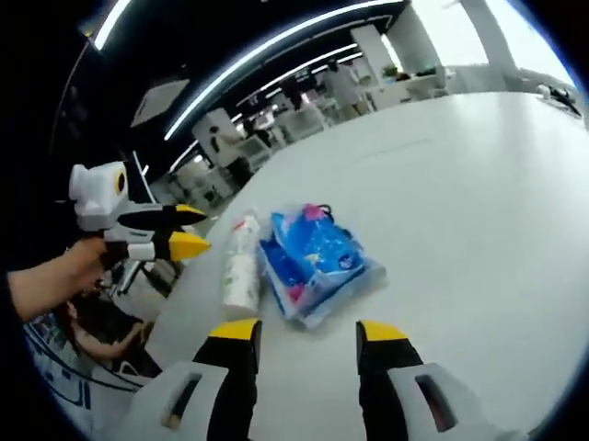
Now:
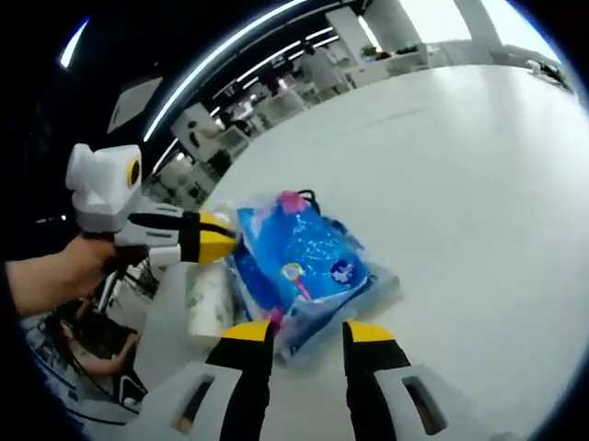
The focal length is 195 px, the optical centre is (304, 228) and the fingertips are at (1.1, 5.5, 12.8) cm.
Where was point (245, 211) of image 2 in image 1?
[277, 215]
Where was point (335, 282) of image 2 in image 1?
[341, 268]
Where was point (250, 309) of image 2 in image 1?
[276, 286]
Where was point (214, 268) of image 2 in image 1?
[247, 257]
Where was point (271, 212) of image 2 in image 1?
[297, 218]
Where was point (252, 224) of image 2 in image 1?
[282, 225]
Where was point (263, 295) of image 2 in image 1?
[288, 276]
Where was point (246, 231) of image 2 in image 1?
[277, 230]
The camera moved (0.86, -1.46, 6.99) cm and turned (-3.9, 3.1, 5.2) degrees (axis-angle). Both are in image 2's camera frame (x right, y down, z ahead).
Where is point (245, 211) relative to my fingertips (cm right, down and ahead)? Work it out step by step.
Match in image 1: (277, 215)
Lens distortion: too large to triangulate
Depth by eye ≈ 19.7 cm
Right of the camera ≈ -6.2 cm
Down from the camera ≈ -1.8 cm
Offset = (right, down, depth) − fingertips = (-6.2, -1.8, 19.7) − (1.1, 5.5, 12.8) = (-7.3, -7.3, 6.9) cm
Would closing now pinch that exact spot? no
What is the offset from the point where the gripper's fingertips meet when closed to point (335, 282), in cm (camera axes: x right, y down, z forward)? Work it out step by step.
Match in image 1: (341, 268)
Lens distortion: small
With the camera's turn undone = (341, 268) rotated by (3.9, -3.1, -5.2) degrees = (333, 251)
Parallax in y = 251 − 282 = -31 px
Pixels from centre = 251 − 228 = 23 px
Depth = (focal length × move down − pixels from centre × move ahead) ÷ parallax = (195 × (-1.46) − 23 × 6.99) ÷ (-31) = (-284.7 − 160.77) ÷ (-31) = -445.47 ÷ (-31) = 14.4 cm
Right of the camera ≈ 2.4 cm
Down from the camera ≈ 4.2 cm
Offset = (right, down, depth) − fingertips = (2.4, 4.2, 14.4) − (1.1, 5.5, 12.8) = (1.3, -1.3, 1.6) cm
Would closing now pinch that exact spot? no
